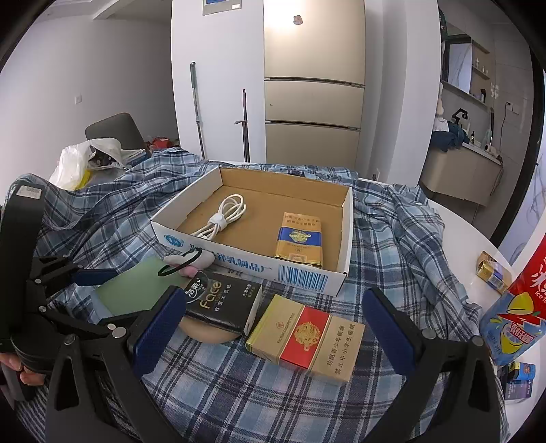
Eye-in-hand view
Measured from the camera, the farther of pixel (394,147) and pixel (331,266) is pixel (394,147).
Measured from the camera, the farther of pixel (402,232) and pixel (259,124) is pixel (259,124).
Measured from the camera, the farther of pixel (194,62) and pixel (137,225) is pixel (194,62).
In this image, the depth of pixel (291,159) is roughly 116.5 cm.
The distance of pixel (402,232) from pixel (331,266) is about 11.9 cm.
